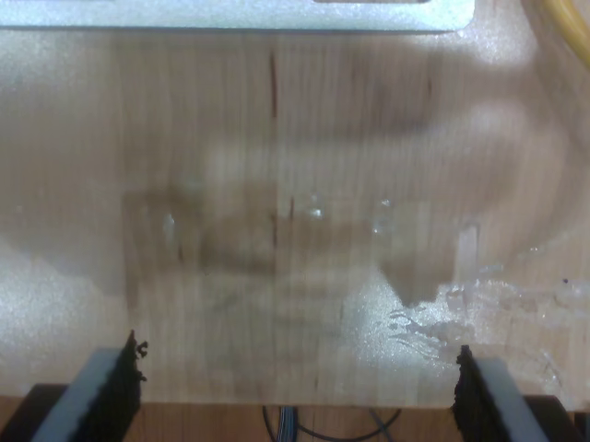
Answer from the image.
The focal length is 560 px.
(1) Work out how far the spot at 26,112 is from the camera's viewpoint. Measure in cm.
Solution: 14.6 centimeters
(2) Find the distance between the spot at 224,188 and the camera. Measure in cm.
Solution: 15.2 centimeters
(3) For this image, determine the depth of the spot at 513,364. Measure in cm.
Solution: 16.8 centimeters
(4) how far away is the spot at 241,94 from the camera in this shot
Measure in cm.
Solution: 14.5 centimeters
(5) At what distance from the camera does the spot at 395,232 appear? Measure in cm.
Solution: 15.6 centimeters
